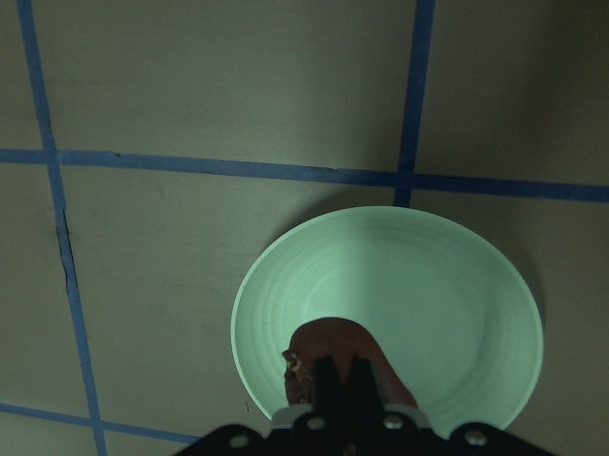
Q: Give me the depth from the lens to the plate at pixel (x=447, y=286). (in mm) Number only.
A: 286
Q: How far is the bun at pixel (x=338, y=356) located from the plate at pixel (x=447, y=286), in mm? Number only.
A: 156
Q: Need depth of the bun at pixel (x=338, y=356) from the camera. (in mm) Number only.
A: 152
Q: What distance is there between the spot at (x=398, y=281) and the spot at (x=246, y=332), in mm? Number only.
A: 111
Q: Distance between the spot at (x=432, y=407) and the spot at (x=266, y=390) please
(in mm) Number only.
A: 121
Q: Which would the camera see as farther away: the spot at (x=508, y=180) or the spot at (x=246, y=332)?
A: spot at (x=246, y=332)
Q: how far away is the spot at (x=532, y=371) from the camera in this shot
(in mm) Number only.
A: 274
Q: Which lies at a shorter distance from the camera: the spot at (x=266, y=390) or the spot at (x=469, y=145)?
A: spot at (x=469, y=145)
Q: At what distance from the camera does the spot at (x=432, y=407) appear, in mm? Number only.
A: 320
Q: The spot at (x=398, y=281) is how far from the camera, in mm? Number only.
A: 291
